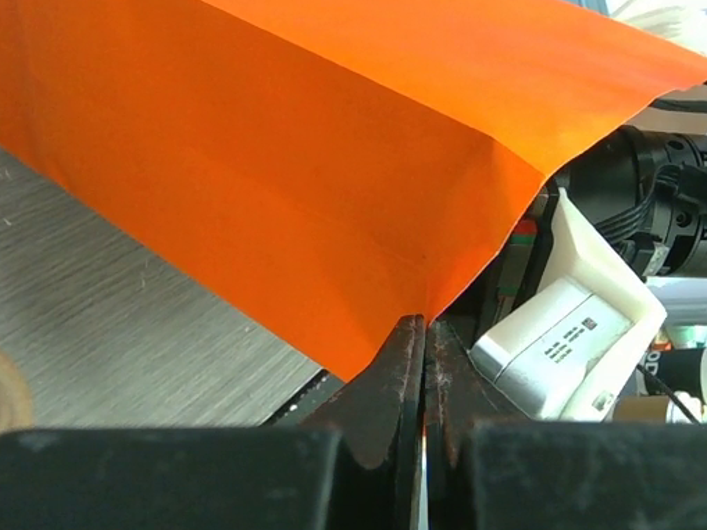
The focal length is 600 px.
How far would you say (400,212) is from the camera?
14.7cm

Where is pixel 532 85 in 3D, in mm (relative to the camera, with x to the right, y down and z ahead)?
(45, -45, 145)

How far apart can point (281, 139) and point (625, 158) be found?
0.118 metres

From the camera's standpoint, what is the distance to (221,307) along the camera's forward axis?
0.384 meters

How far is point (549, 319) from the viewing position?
0.483ft

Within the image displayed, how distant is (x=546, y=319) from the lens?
147 millimetres

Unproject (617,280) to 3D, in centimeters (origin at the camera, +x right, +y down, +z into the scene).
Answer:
(6.9, 0.4, 14.8)

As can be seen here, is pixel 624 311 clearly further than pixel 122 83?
No

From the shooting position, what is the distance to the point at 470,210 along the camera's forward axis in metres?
0.132

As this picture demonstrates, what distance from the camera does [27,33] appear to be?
243 millimetres

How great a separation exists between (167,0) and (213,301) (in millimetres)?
228

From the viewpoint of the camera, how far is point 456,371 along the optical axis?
102 millimetres

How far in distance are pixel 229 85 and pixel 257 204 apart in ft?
0.114

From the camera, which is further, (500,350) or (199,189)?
(199,189)

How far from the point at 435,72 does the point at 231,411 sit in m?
0.292

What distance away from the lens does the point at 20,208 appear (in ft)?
1.022

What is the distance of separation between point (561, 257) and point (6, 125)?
0.257 m

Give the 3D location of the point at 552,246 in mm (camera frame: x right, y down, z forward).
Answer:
(58, -5, 169)

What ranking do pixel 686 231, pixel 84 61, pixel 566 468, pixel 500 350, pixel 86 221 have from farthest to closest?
pixel 86 221 → pixel 84 61 → pixel 686 231 → pixel 500 350 → pixel 566 468

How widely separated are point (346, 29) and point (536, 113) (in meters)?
0.058

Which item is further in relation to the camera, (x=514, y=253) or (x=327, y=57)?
(x=514, y=253)

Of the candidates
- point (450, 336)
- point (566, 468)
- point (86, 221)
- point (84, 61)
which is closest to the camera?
point (566, 468)

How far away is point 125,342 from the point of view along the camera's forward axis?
342 mm
